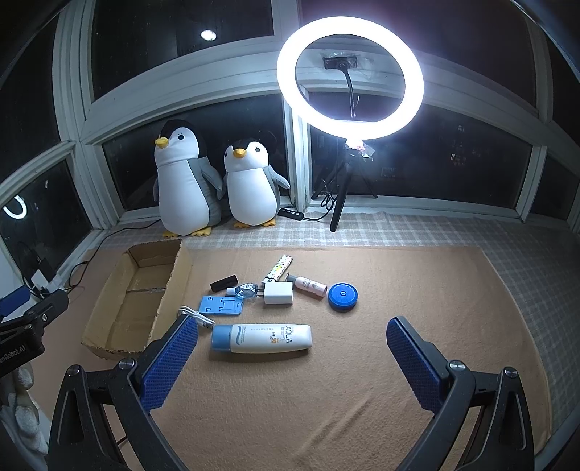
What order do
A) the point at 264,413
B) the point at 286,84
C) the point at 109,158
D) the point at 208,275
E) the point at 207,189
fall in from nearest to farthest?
the point at 264,413
the point at 286,84
the point at 208,275
the point at 207,189
the point at 109,158

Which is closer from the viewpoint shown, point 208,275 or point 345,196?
point 208,275

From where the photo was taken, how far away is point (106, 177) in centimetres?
58.5

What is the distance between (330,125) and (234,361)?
17.87 inches

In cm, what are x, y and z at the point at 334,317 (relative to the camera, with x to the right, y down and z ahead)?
(7.0, 12.9, 33.3)

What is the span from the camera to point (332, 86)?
40.4 cm

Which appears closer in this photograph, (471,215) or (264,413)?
(264,413)

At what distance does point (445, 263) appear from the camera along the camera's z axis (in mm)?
403

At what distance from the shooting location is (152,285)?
0.400m

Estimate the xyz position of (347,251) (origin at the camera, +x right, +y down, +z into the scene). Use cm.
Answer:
(12.0, 3.3, 45.9)

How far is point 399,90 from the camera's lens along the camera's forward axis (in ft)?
1.259

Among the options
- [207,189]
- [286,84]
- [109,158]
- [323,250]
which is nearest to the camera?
[286,84]

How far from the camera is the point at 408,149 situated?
1.714ft

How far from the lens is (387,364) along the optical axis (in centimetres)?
25.5

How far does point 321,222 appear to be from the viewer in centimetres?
55.9

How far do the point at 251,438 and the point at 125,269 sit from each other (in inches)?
16.93

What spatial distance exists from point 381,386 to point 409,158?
55.9 cm

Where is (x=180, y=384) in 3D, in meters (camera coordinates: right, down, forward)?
(-0.161, 0.213, 0.244)

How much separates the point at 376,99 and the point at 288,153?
0.252 m

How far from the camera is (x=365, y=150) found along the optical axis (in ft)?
1.552

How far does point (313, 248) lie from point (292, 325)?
0.201 m

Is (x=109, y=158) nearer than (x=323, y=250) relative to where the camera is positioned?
No

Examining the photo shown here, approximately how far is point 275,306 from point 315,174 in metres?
0.366
